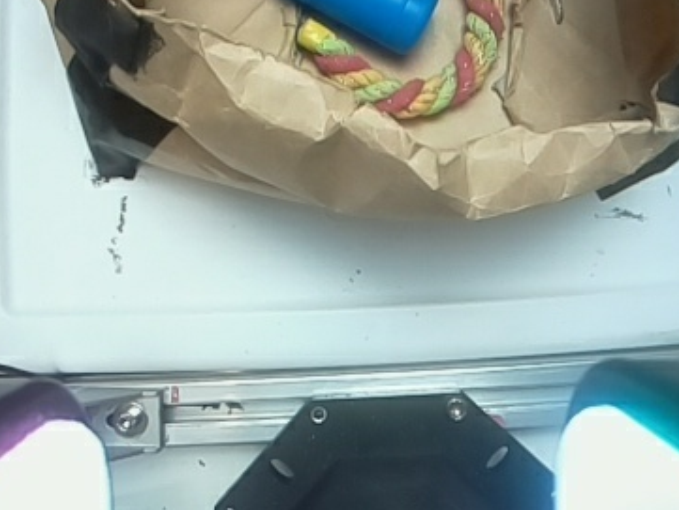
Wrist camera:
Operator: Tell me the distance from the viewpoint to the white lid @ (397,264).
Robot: ~29.9 centimetres
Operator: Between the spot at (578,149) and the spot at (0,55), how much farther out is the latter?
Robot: ~9.5 centimetres
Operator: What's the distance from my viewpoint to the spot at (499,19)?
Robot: ~28.1 centimetres
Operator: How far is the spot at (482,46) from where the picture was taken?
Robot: ~28.3 centimetres
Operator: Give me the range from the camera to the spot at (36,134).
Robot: ~29.4 centimetres
